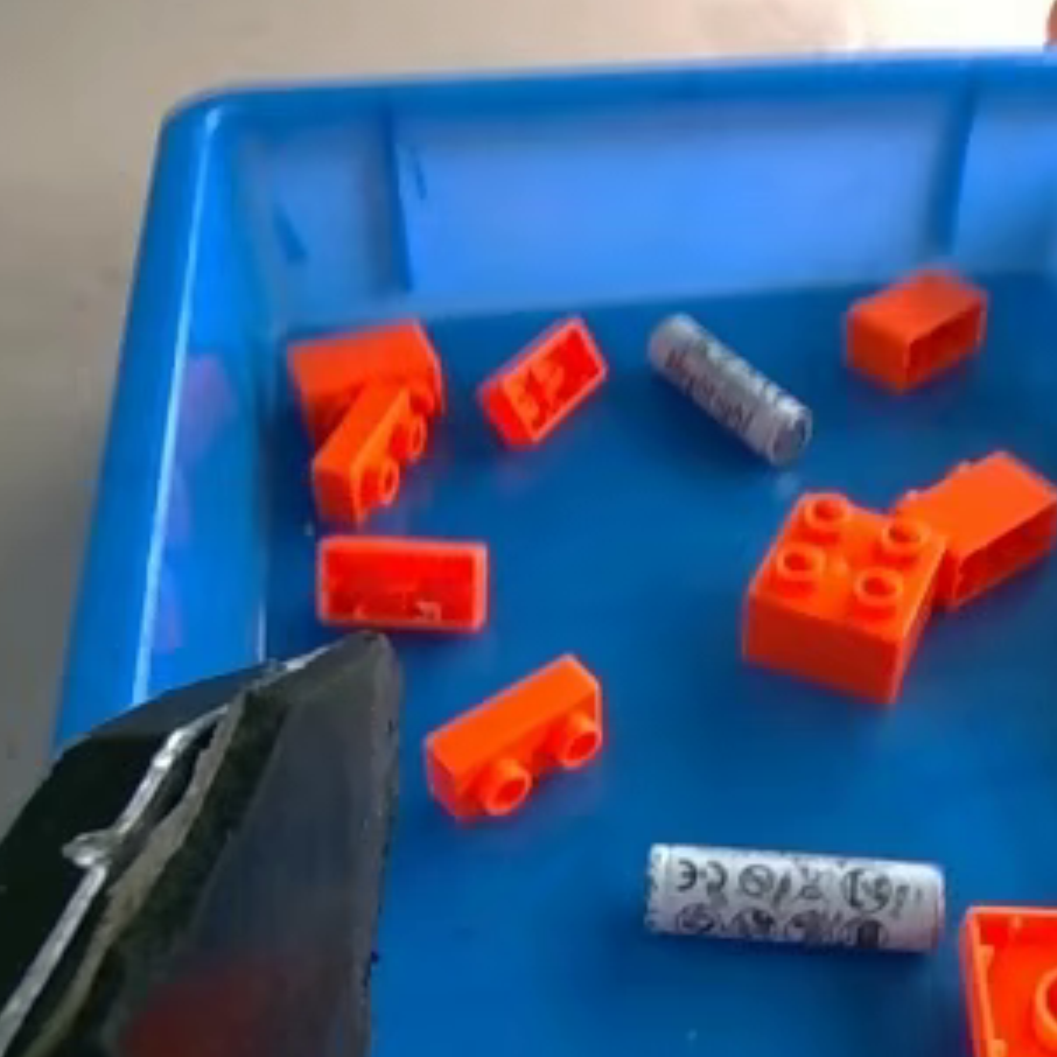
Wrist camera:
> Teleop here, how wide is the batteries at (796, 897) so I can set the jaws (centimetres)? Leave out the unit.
1.4
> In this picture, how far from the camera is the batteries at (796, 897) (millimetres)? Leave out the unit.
215
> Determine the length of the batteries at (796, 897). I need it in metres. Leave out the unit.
0.046
